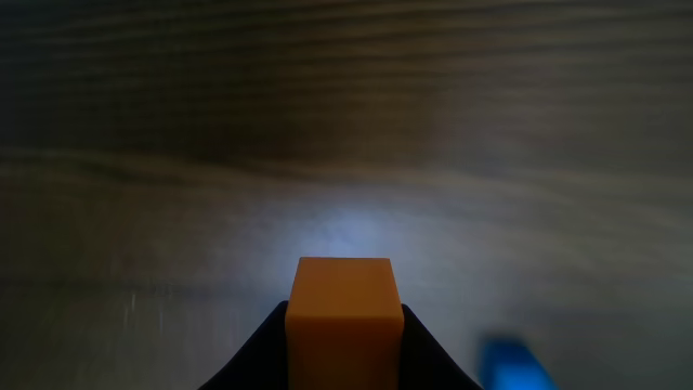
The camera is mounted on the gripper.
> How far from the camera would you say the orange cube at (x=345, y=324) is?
~8.0cm
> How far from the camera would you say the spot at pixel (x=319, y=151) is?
~19.1cm
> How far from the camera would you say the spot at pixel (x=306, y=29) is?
~17.6cm
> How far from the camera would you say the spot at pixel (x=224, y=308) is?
~20.9cm
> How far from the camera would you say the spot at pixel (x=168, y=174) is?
~19.2cm
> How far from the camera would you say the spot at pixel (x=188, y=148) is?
~18.9cm
